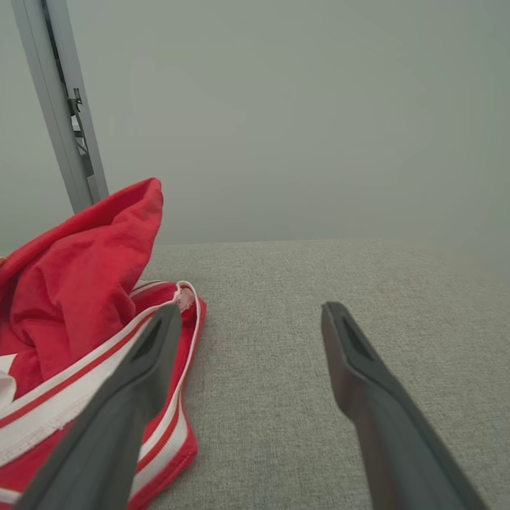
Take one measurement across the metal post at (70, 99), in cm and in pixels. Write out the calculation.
Actual size ~ 7.6 cm
Opposite edges: (41, 106), (88, 95)
Size in pixels = sqrt((88 - 41)**2 + (106 - 95)**2) = 48 px
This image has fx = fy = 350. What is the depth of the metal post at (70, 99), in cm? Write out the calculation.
Distance = focal length * actual size / size in pixels = 350 * 7.6 / 48 = 55.4 cm
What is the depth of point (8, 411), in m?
0.144
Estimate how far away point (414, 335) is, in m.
0.256
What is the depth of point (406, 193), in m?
0.637
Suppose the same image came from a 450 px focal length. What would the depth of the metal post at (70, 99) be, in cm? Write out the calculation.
Distance = focal length * actual size / size in pixels = 450 * 7.6 / 48 = 71.2 cm
